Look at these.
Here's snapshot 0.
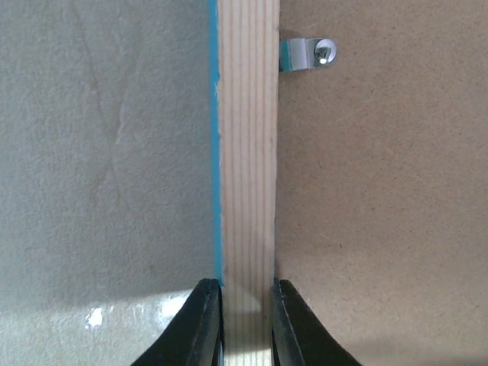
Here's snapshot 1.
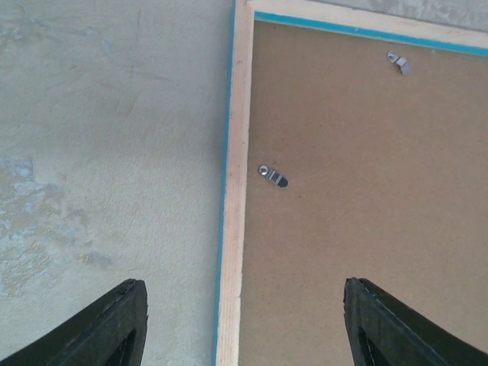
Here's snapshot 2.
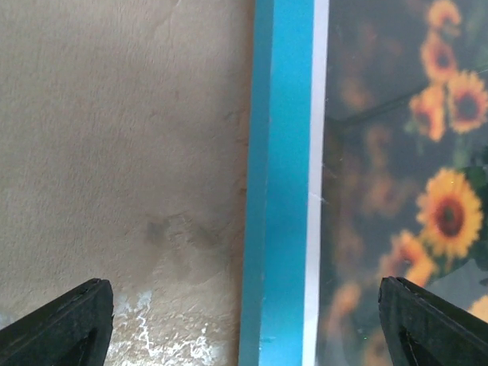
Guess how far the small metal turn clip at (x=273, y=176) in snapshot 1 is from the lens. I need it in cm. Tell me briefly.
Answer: About 23.0 centimetres.
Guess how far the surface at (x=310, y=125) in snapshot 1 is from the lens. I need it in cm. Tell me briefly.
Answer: It's 23.9 centimetres away.
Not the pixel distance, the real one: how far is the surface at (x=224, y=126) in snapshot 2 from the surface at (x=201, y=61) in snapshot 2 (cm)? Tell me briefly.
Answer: They're about 3.1 centimetres apart.
